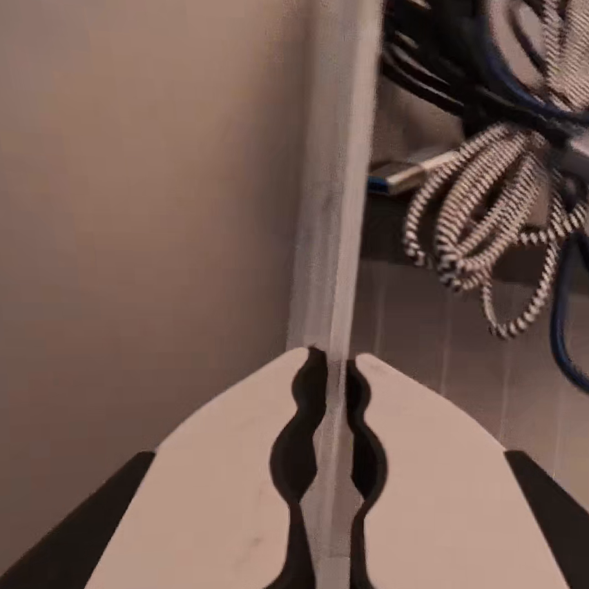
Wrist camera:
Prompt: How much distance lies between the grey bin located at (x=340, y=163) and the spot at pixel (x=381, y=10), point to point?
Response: 3.9 centimeters

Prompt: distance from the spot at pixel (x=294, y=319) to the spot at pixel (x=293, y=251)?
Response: 3.2 centimeters

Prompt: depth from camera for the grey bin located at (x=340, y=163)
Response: 15.2 centimeters

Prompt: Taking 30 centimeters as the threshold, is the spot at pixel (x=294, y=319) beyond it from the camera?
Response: no

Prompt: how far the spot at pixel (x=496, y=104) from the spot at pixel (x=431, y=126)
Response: 8.9 centimeters

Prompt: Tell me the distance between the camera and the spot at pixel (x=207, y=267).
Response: 23.1 centimeters

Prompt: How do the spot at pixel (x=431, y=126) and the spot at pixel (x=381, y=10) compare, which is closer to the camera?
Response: the spot at pixel (x=381, y=10)

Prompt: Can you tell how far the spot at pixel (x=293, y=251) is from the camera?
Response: 23.9 centimeters

